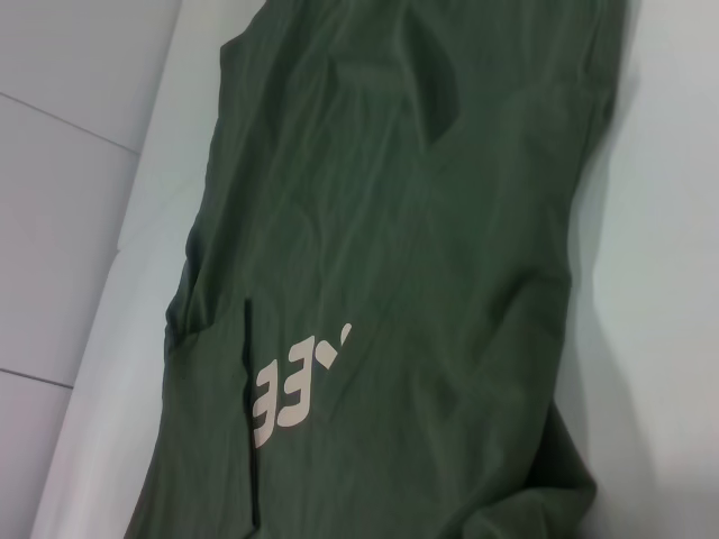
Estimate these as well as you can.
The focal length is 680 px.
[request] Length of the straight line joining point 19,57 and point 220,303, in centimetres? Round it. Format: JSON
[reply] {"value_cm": 70}
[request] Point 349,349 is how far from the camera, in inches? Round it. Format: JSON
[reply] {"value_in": 15}
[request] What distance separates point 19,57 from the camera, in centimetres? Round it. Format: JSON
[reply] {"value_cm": 102}
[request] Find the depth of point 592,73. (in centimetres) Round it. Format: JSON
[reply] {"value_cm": 29}
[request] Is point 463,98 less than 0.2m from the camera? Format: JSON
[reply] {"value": false}
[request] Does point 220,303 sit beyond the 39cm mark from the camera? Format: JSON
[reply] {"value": true}
